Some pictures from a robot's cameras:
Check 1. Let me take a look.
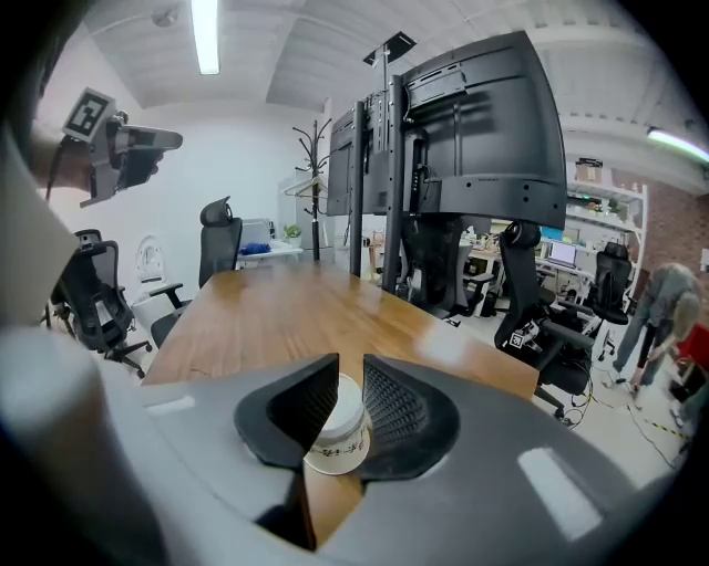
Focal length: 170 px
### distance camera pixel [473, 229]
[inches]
78.2 inches

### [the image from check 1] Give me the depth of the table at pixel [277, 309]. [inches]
15.2 inches

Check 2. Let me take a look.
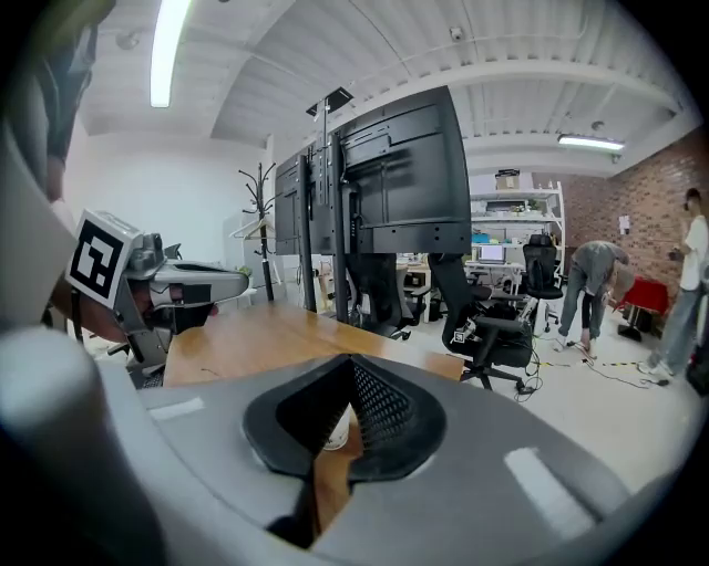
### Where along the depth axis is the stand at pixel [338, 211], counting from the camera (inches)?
23.1 inches

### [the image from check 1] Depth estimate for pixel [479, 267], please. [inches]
93.1 inches

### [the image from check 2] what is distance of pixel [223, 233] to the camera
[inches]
64.8 inches

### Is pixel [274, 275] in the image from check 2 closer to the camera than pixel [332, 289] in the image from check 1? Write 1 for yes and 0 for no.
0

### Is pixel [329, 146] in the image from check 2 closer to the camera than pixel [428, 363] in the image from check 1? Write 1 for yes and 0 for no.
0

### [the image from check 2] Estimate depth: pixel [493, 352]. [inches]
26.9 inches

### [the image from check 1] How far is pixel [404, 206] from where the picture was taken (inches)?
21.0 inches

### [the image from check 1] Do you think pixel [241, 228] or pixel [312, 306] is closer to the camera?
pixel [312, 306]

